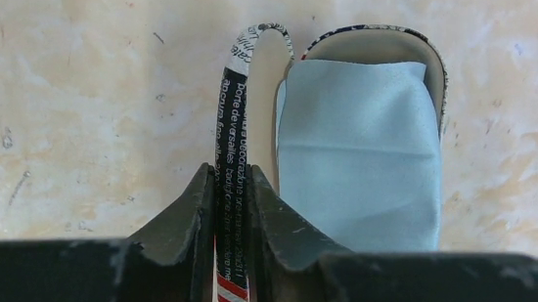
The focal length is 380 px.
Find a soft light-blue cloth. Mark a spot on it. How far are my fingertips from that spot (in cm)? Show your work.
Where the fingertips would meet: at (232, 175), depth ≈ 14.9 cm
Soft light-blue cloth: at (358, 143), depth ≈ 15.3 cm
Forward = object depth − fingertip depth = 15.3 − 14.9 = 0.4 cm
Right of the fingertips ≈ 5.1 cm
Down from the fingertips ≈ -1.3 cm
Total distance = √(forward² + right² + down²) = √(0.4² + 5.1² + (-1.3)²) = 5.3 cm
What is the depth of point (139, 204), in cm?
20.2
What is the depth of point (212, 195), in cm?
11.4
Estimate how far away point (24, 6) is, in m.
0.187
